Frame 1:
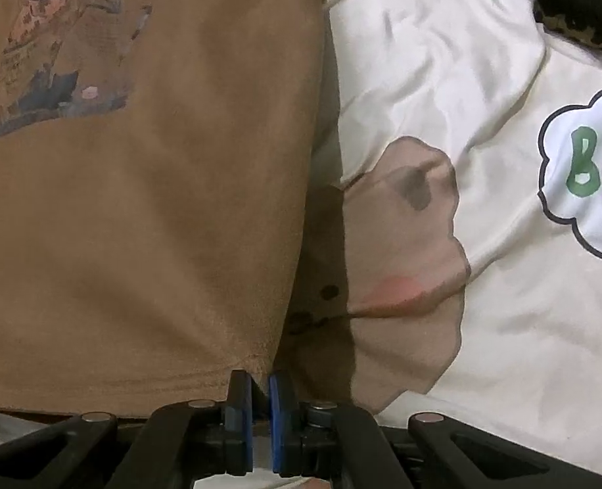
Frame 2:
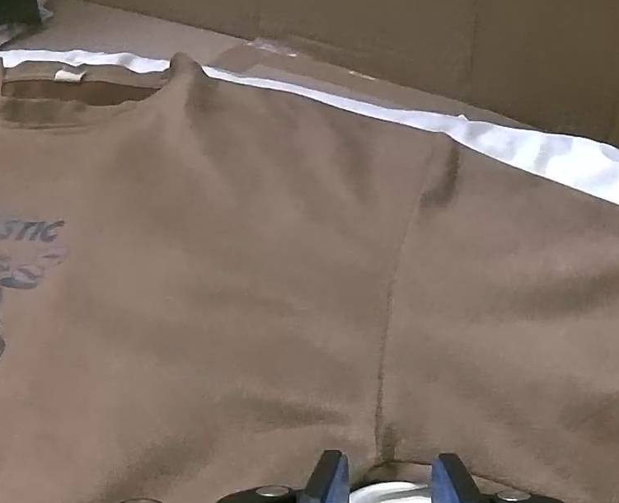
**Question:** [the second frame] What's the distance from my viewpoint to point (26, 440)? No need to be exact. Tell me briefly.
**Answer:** Looks like 23 centimeters.

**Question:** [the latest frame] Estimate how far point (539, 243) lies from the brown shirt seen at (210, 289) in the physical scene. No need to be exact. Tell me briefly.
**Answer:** Roughly 17 centimeters in a straight line.

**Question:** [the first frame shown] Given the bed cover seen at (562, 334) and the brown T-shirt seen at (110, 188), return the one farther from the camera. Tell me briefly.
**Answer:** I'd go with the brown T-shirt.

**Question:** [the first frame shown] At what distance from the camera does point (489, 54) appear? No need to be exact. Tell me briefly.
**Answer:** Roughly 32 centimeters from the viewpoint.

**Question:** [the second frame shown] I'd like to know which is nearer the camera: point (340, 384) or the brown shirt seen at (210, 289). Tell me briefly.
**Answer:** Point (340, 384).

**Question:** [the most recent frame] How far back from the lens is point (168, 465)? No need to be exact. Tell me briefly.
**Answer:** Estimated at 22 centimeters.

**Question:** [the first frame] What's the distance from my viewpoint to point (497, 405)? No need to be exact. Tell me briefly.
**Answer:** The depth is 26 centimeters.

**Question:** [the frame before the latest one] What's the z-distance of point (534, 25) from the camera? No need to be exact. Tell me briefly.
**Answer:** Close to 31 centimeters.

